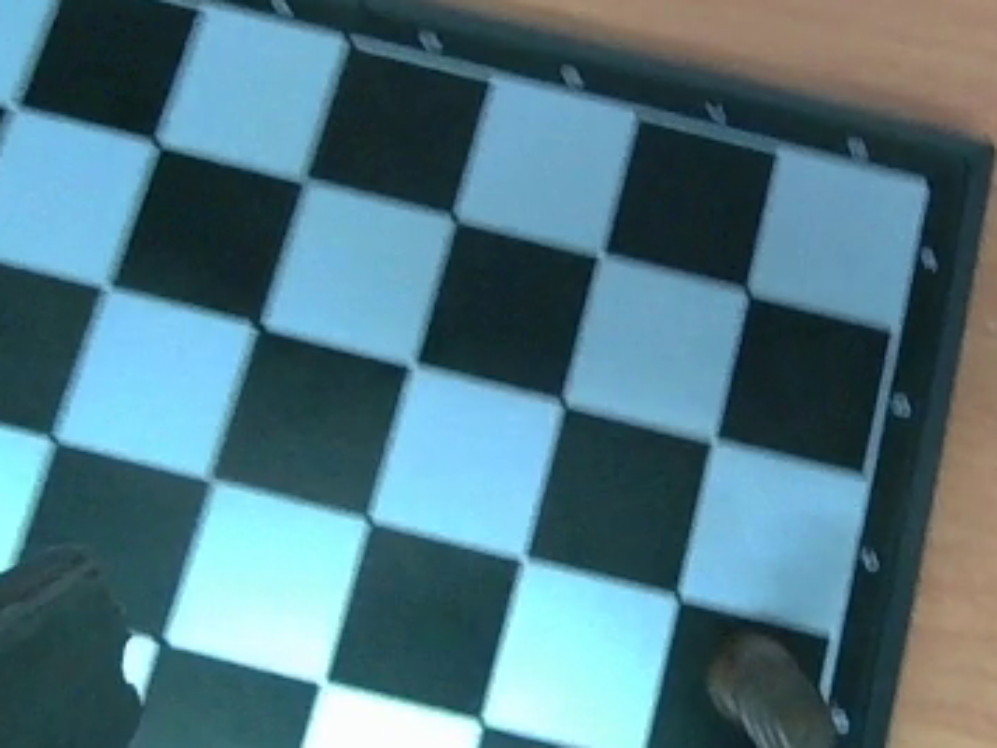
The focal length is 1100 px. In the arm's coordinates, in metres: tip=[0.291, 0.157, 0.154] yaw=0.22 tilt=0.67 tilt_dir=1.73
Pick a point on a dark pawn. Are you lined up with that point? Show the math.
Dark pawn: pixel (763, 687)
Going straight down, the gripper lands at: (622, 550)
Offset right in the image ≈ 0.023 m
Offset up in the image ≈ -0.020 m
Image right, in the arm's axes = (cos(yaw), sin(yaw)) = (cos(0.22), sin(0.22)) = (0.976, 0.218)
Image up, in the arm's axes = (-sin(yaw), cos(yaw)) = (-0.218, 0.976)
Move = offset right · image right + offset up · image up = 0.023 · (0.976, 0.218) + (-0.020) · (-0.218, 0.976) = (0.027, -0.015) m
Target = tip + move = (0.291, 0.157) + (0.027, -0.015) = (0.318, 0.142) m
Length of the move = √(0.027² + (-0.015)²) = 0.031 m
Lined up (within 0.02 m)? 0.031 ≥ 0.02, so no
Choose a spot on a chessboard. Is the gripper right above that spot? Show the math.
Chessboard: pixel (463, 365)
Going straight down, the gripper lands at: (622, 550)
Offset right in the image ≈ -0.033 m
Offset up in the image ≈ 0.036 m
Image right, in the arm's axes = (cos(yaw), sin(yaw)) = (cos(0.22), sin(0.22)) = (0.976, 0.218)
Image up, in the arm's axes = (-sin(yaw), cos(yaw)) = (-0.218, 0.976)
Move = offset right · image right + offset up · image up = -0.033 · (0.976, 0.218) + 0.036 · (-0.218, 0.976) = (-0.040, 0.028) m
Target = tip + move = (0.291, 0.157) + (-0.040, 0.028) = (0.251, 0.185) m
Length of the move = √((-0.040)² + 0.028²) = 0.049 m
Lined up (within 0.02 m)? 0.049 ≥ 0.02, so no
